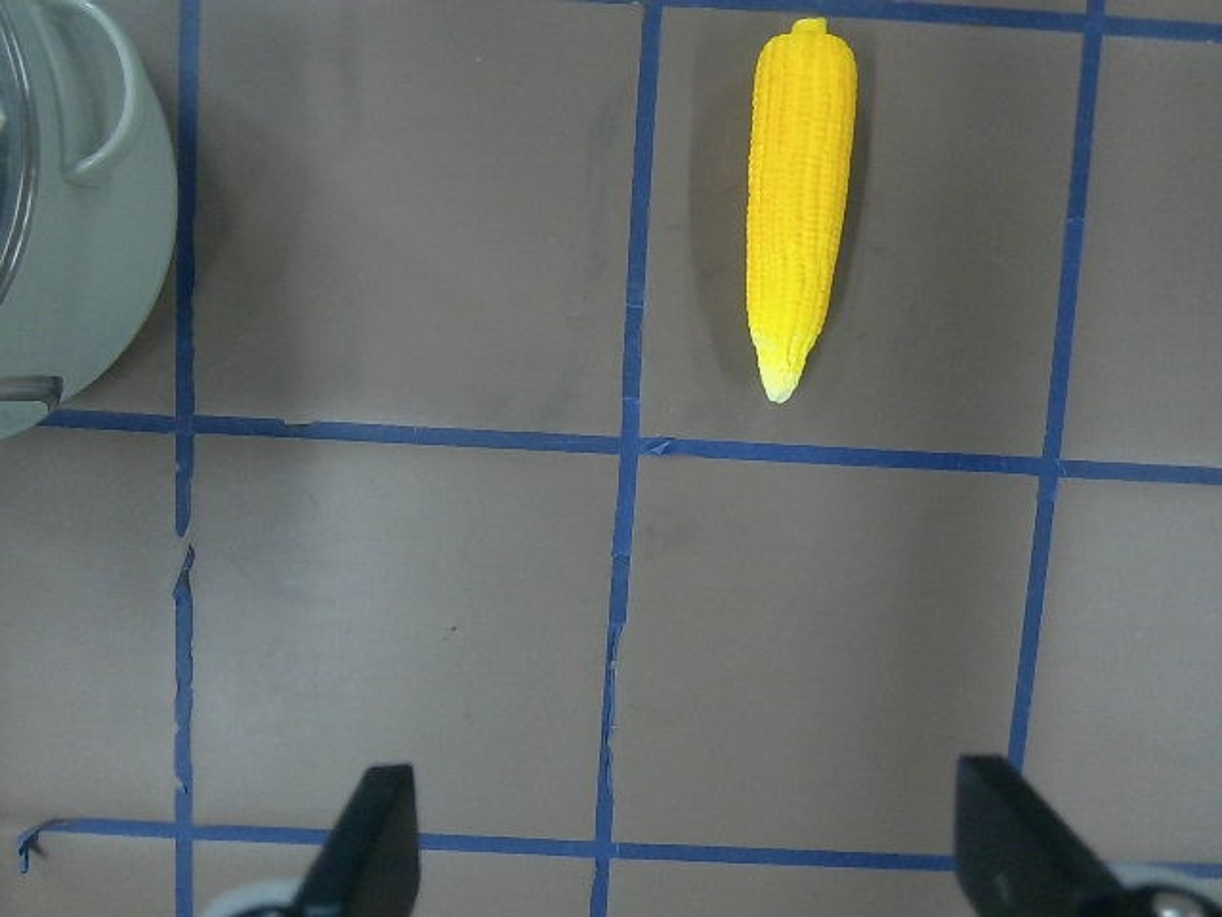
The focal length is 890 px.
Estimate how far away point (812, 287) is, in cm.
44.1
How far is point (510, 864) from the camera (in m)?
0.52
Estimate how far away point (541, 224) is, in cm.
47.7
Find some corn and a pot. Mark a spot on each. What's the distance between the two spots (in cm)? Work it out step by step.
Corn: pixel (804, 104), depth: about 42.9 cm
Pot: pixel (86, 157), depth: about 35.0 cm
Offset across the image: about 30.6 cm
Depth offset = 42.9 - 35.0 = 7.9 cm
Distance = sqrt(offset across the image^2 + depth offset^2) = sqrt(30.6^2 + 7.9^2) = 31.6 cm
